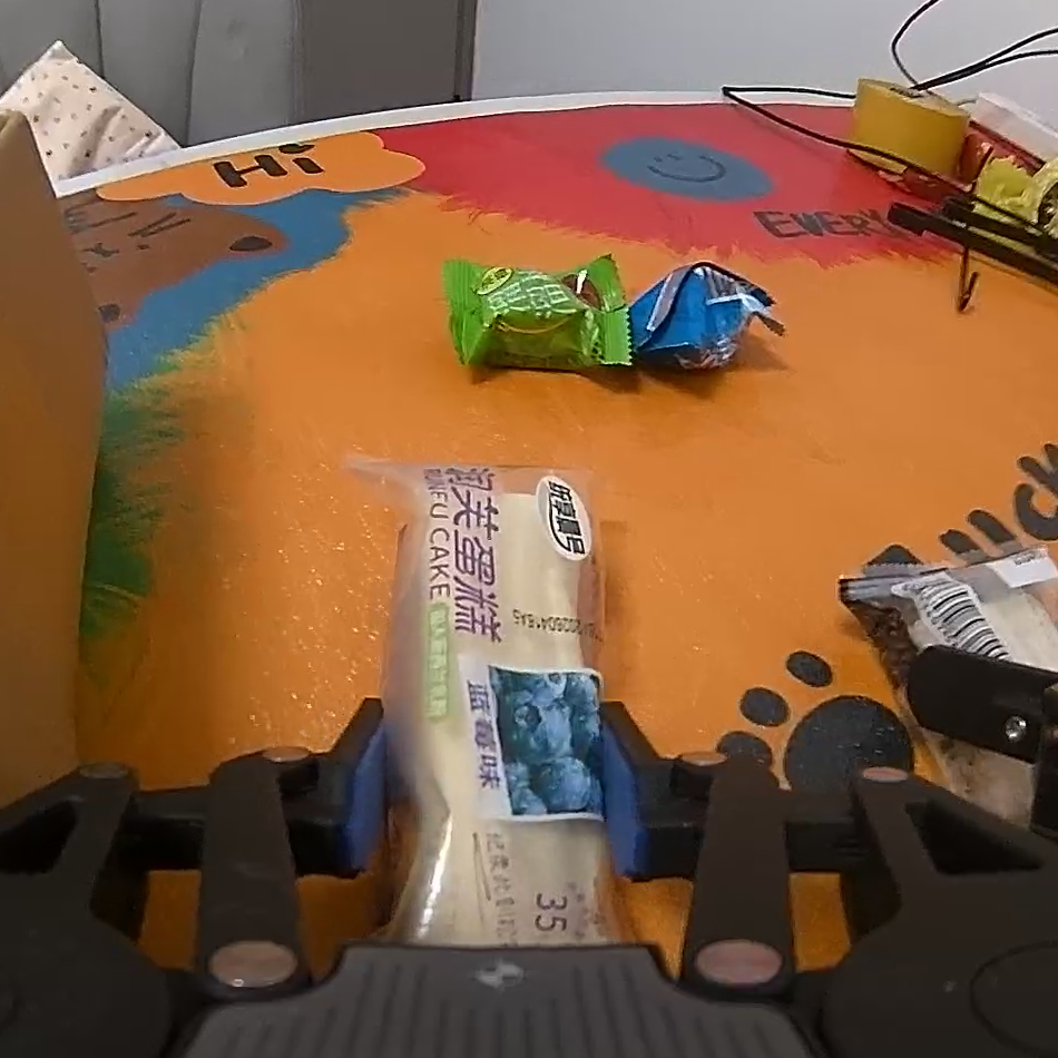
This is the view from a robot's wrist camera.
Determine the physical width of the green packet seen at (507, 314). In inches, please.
1.2 in, roughly.
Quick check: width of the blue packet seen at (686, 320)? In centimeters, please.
It's about 3.5 cm across.
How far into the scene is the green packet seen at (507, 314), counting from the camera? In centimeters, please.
About 25.0 cm from the camera.
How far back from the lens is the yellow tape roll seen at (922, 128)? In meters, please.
Roughly 0.430 m from the viewpoint.
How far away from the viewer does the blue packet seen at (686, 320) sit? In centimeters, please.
I'd say 25.3 cm.
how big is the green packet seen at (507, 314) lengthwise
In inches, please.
I make the green packet seen at (507, 314) about 2.3 in.
